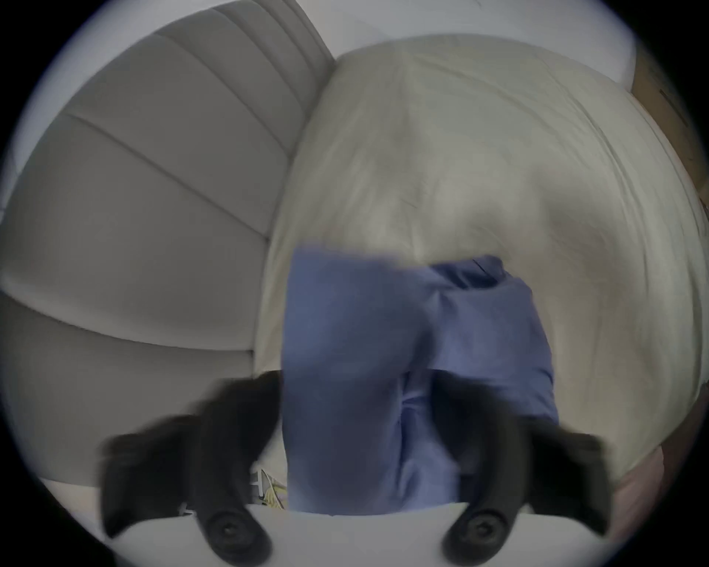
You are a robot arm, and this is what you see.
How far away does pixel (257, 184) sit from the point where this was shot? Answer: 0.249 m.
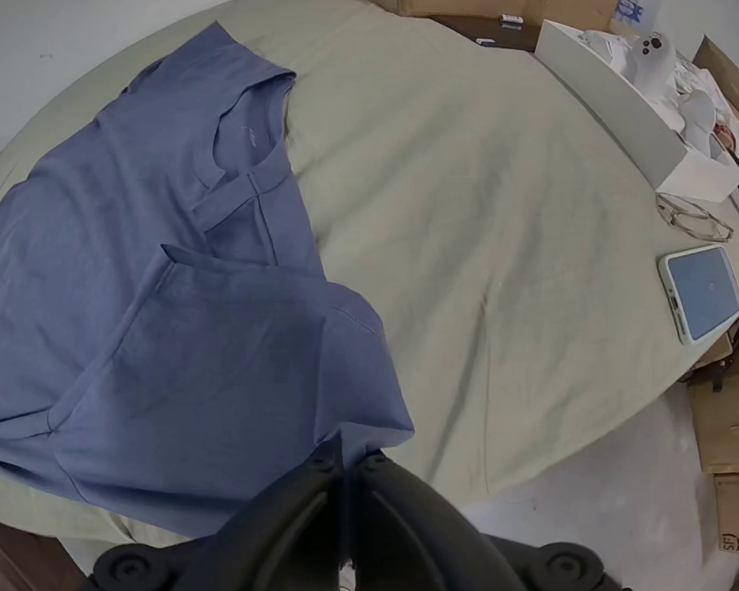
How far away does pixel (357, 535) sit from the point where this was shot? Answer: 0.079 m.
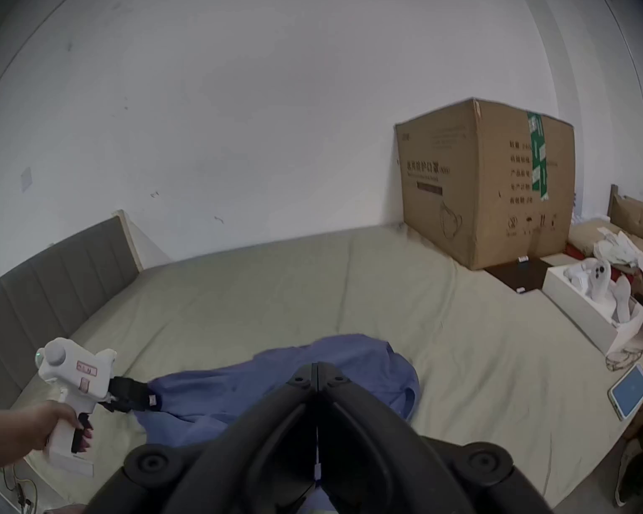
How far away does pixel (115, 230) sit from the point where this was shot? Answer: 0.957 m.
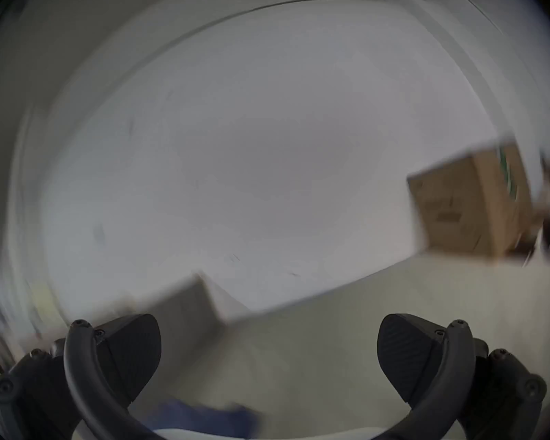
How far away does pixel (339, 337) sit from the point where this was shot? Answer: 0.600 m.
